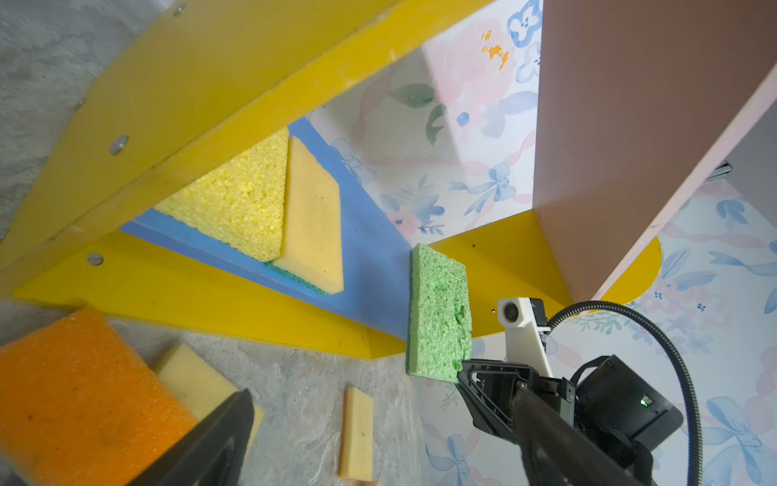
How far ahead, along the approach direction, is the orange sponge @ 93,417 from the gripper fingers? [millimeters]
approximately 50 millimeters
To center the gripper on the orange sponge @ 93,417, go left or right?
left
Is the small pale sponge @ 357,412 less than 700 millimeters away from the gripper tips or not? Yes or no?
yes
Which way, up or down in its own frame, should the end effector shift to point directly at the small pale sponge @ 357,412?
down
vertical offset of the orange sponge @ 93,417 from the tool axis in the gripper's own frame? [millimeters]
78 millimeters down
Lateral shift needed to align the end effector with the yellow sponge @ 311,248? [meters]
0.052 meters left
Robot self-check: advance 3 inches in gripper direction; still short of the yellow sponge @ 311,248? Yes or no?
yes
